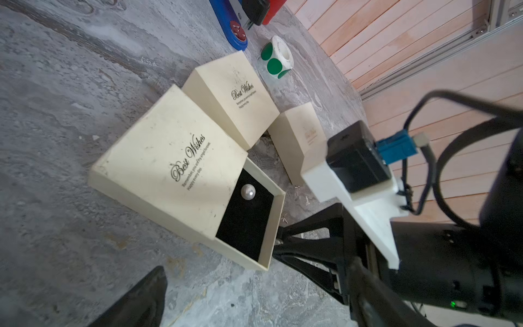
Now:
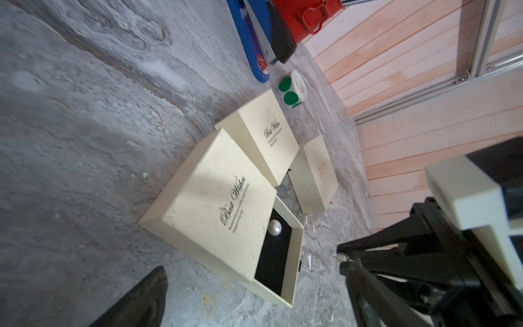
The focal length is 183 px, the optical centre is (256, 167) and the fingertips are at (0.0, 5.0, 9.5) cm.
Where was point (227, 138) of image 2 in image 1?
[181, 95]
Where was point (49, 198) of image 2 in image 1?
out of view
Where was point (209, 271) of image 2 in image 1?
[175, 236]
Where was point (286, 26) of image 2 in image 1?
out of view
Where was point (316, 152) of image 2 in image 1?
[303, 119]
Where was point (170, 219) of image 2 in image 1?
[102, 169]
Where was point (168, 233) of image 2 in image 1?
[108, 188]
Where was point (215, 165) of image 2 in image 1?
[164, 120]
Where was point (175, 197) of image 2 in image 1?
[110, 148]
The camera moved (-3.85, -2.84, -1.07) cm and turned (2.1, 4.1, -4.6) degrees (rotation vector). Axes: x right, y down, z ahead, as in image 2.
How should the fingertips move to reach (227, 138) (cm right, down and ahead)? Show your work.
Match in image 1: (181, 95)
Lens distortion: small
Without the rotation = (181, 95) rotated by (-2.1, -4.1, 4.6) degrees = (172, 94)
Parallax in x = 172 - 227 = -55 px
Pixels from centre = 172 - 256 = -84 px
Depth = (focal length * move right - pixels from centre * move ahead) / parallax = (183 * (-3.85) - (-84) * (-1.07)) / (-55) = (-704.55 - 89.88) / (-55) = -794.43 / (-55) = 14.4 cm
Right of the camera ≈ -2.3 cm
Down from the camera ≈ -2.1 cm
From the fingertips = (right, down, depth) - fingertips = (-2.3, -2.1, 14.4) - (0.0, 5.0, 9.5) = (-2.3, -7.1, 4.9) cm
Between the fingers? no
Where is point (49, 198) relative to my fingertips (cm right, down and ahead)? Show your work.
Match in image 1: out of view, so can't triangulate
Depth by eye ≈ 9.2 cm
Right of the camera = (x - centre x) * depth / focal length = (49 - 256) * 9.2 / 183 = -10.4 cm
Down from the camera = (y - centre y) * depth / focal length = (198 - 167) * 9.2 / 183 = 1.6 cm
From the fingertips = (right, down, depth) - fingertips = (-10.4, 1.6, 9.2) - (0.0, 5.0, 9.5) = (-10.4, -3.4, -0.3) cm
Between the fingers? no
